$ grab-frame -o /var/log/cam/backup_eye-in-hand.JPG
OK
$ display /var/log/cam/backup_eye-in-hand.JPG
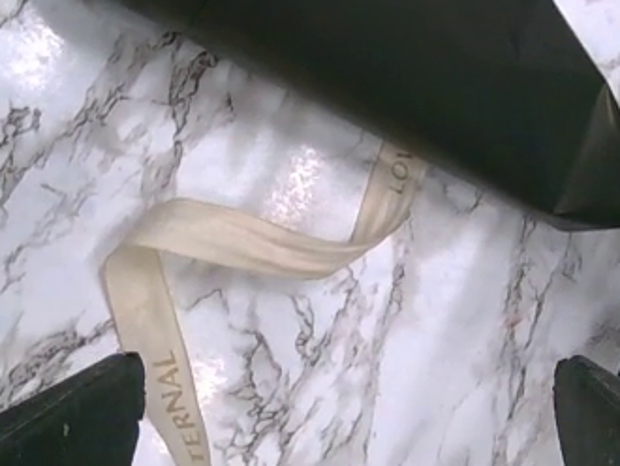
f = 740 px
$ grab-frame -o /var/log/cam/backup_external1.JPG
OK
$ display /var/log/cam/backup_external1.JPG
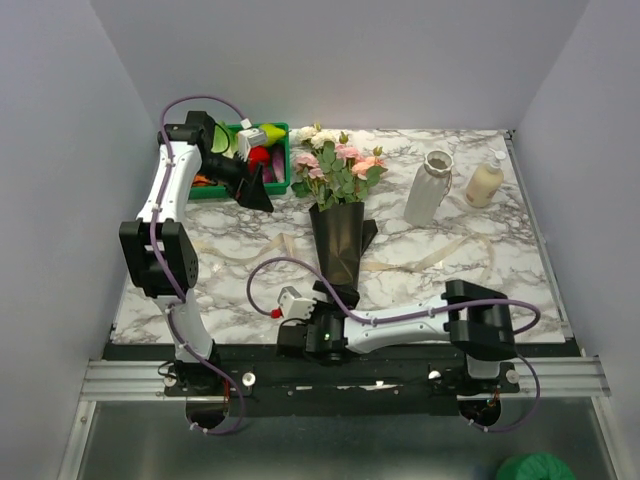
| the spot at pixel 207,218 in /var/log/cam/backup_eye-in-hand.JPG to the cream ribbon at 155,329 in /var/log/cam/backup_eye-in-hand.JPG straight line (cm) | 5.5 |
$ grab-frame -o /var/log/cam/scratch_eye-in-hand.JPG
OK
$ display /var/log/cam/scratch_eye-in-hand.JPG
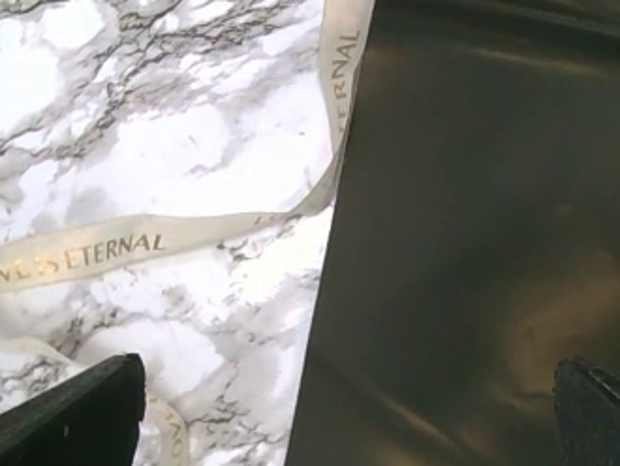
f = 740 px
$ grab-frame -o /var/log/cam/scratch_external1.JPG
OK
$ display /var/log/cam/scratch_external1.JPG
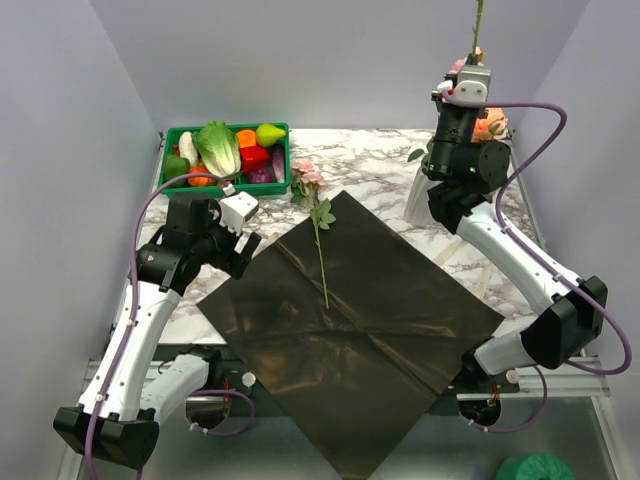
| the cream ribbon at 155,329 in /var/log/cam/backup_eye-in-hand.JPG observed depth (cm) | 32.0 |
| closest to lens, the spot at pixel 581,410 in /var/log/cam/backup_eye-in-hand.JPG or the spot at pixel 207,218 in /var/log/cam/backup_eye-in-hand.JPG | spot at pixel 581,410 in /var/log/cam/backup_eye-in-hand.JPG |
